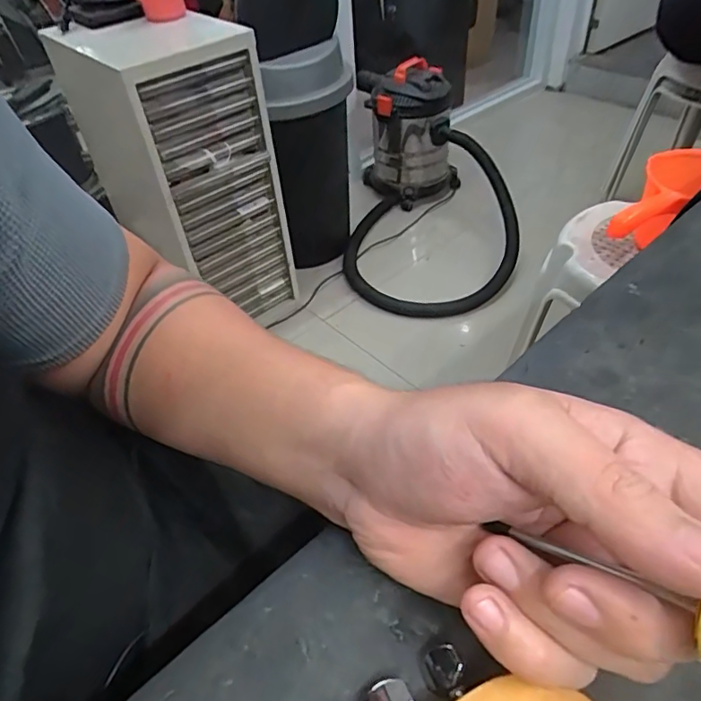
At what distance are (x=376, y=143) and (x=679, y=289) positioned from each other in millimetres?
1752

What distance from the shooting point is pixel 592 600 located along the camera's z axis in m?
0.15

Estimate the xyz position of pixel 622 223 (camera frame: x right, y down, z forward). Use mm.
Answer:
(365, -170, 729)

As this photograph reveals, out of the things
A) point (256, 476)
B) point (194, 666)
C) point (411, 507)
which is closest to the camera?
point (411, 507)

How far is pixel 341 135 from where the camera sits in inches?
62.04

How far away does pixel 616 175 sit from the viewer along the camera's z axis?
5.966 feet

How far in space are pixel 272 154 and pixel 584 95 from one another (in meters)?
1.59

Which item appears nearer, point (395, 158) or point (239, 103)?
point (239, 103)

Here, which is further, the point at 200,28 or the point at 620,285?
the point at 200,28

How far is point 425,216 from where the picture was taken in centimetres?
181.9

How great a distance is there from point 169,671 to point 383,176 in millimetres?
1868

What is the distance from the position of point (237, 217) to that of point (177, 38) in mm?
410

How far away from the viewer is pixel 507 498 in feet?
0.57

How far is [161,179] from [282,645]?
1.05 m

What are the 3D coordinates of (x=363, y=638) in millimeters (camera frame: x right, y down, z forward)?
(5, 113, 214)

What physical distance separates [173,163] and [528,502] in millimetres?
1123

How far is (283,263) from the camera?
1.44 m

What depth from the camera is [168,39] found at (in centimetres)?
121.8

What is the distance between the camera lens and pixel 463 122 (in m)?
2.23

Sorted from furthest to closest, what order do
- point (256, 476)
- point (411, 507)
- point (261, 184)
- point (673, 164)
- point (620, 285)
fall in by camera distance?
1. point (261, 184)
2. point (673, 164)
3. point (620, 285)
4. point (256, 476)
5. point (411, 507)

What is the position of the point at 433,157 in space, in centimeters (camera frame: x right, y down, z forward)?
(26.9, -62.7, 176.7)

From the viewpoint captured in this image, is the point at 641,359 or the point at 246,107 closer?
the point at 641,359

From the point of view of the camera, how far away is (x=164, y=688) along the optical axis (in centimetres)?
20.8
